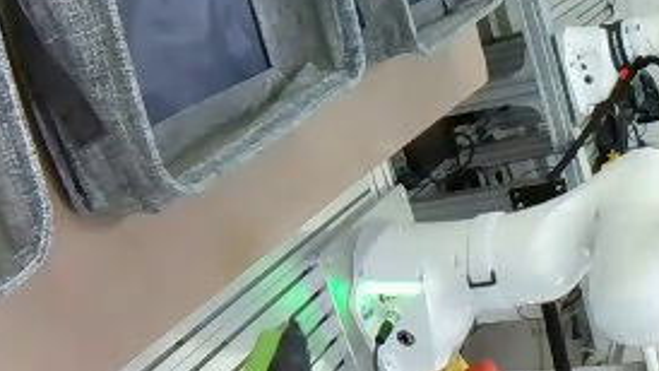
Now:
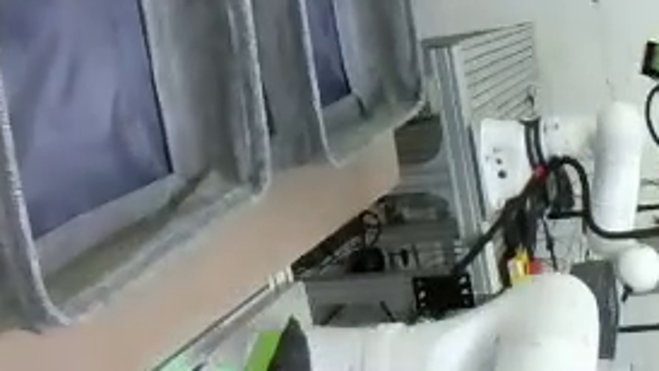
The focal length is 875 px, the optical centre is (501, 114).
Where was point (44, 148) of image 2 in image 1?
[147, 47]
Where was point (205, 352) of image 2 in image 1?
[313, 255]
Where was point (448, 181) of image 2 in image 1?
[536, 92]
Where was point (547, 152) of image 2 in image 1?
[631, 54]
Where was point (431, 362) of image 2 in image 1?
[534, 243]
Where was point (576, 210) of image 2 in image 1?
out of view
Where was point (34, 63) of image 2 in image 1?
out of view
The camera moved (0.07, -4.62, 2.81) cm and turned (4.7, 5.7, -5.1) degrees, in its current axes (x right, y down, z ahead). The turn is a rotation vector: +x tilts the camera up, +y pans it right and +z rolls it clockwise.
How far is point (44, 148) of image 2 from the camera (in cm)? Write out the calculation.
Match in image 1: (147, 47)
Lens distortion: too large to triangulate
Depth by eye ≈ 50.3 cm
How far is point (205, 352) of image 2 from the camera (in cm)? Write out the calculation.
Match in image 1: (313, 255)
Lens distortion: too large to triangulate
Depth by eye ≈ 89.6 cm
